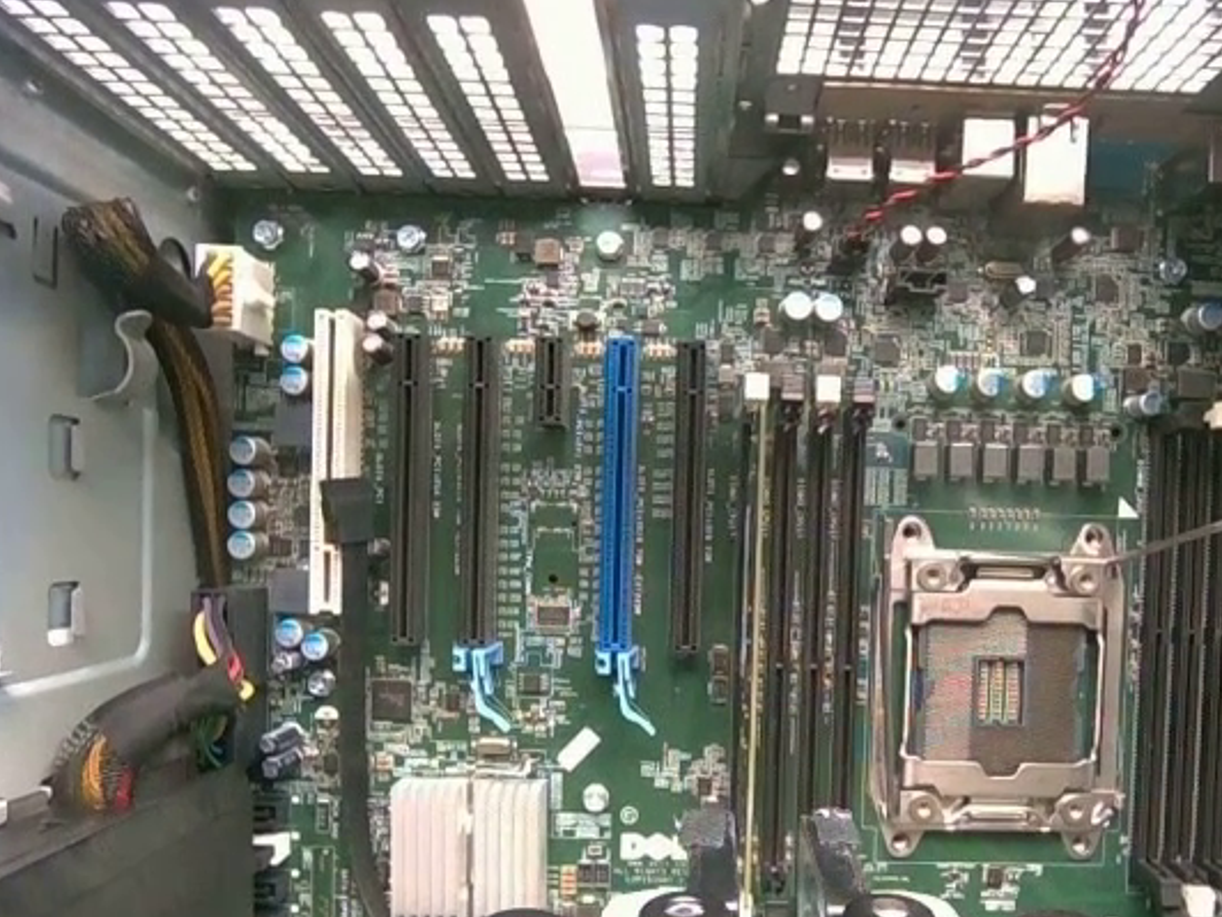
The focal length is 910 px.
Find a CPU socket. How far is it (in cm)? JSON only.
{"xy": [995, 646], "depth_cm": 27.5}
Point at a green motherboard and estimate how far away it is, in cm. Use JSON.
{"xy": [543, 283], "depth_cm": 27.1}
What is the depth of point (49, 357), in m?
0.203
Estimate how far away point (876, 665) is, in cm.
27.6
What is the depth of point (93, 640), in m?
0.221
